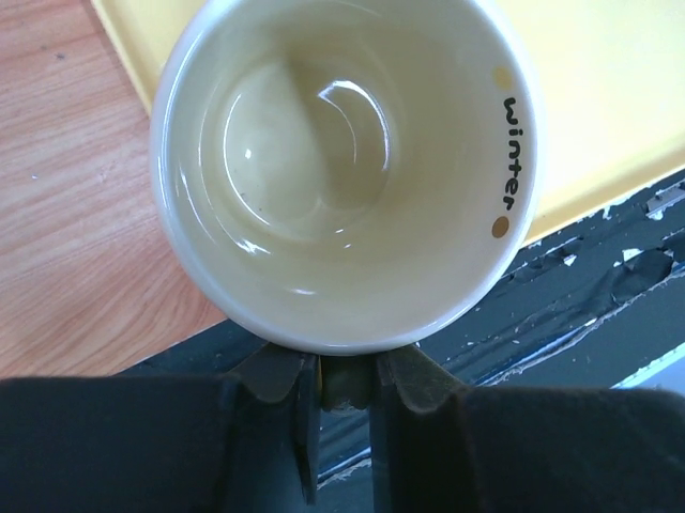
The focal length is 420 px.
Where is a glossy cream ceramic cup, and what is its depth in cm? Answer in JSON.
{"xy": [346, 149], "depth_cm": 14.8}
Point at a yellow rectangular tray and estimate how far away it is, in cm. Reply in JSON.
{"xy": [607, 56], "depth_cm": 20.2}
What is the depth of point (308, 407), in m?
0.071
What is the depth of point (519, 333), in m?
0.232
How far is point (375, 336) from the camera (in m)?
0.096
